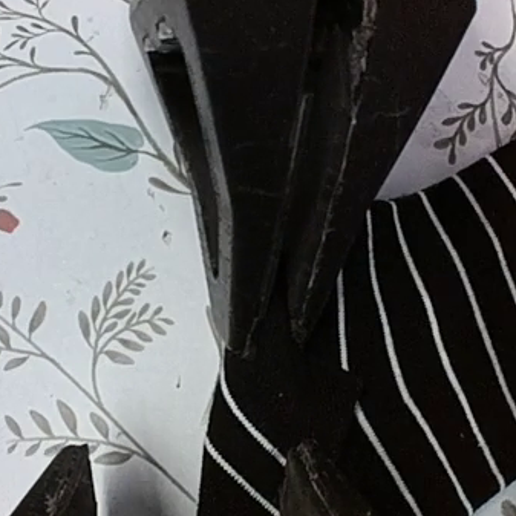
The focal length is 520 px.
For the jaws to point directly at the striped sock located at (501,322), the camera frame direction is up.
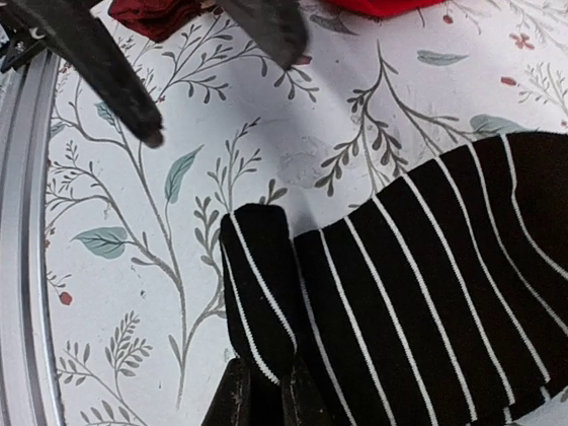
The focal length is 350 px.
For the jaws to point directly at the striped knit located at (430,309), the camera frame direction is up.
